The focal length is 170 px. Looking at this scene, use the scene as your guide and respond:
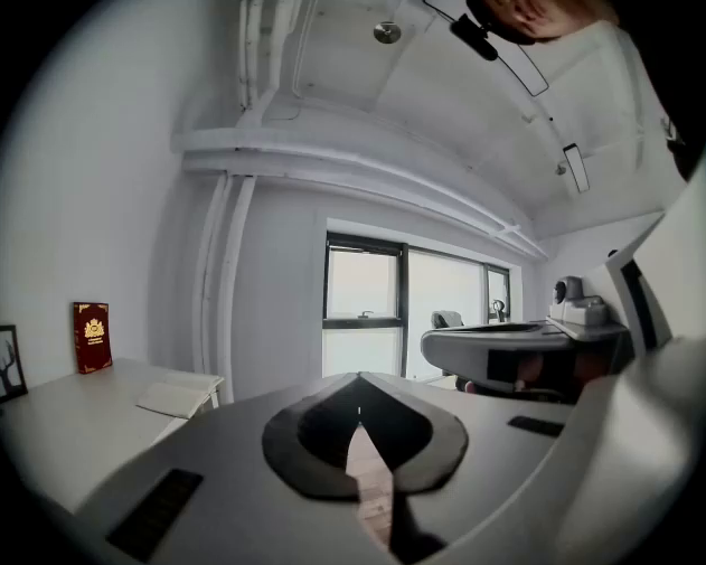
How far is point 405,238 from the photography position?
1.685 m

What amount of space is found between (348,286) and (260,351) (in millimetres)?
952

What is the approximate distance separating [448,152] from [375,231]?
4.049 feet

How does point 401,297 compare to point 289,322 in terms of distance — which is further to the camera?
point 401,297

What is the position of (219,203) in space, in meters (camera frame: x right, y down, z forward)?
(-0.897, -0.542, 0.913)

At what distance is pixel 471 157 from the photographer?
149.9 centimetres

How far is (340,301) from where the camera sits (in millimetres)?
1597

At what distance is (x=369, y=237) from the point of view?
1.695 m

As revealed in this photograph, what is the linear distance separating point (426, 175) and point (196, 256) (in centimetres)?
187.2

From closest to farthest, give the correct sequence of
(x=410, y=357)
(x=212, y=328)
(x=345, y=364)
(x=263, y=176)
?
(x=212, y=328)
(x=263, y=176)
(x=345, y=364)
(x=410, y=357)

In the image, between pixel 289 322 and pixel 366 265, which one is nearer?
pixel 289 322

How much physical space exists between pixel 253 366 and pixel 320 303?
2.270 ft

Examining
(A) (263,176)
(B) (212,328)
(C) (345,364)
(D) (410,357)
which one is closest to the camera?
(B) (212,328)

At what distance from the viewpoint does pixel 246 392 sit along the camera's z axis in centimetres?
101.4

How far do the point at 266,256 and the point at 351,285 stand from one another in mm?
816

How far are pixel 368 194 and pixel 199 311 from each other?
5.017 ft

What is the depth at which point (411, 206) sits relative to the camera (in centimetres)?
151.5

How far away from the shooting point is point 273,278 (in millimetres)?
1168

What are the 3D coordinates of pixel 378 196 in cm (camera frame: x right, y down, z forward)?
(22.7, -76.4, 139.8)

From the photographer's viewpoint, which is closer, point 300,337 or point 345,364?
point 300,337

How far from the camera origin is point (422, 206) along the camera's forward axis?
136.9 cm

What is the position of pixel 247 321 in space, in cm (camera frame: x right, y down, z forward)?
(-75.4, 27.9, 108.3)

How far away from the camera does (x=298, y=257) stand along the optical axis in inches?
48.56
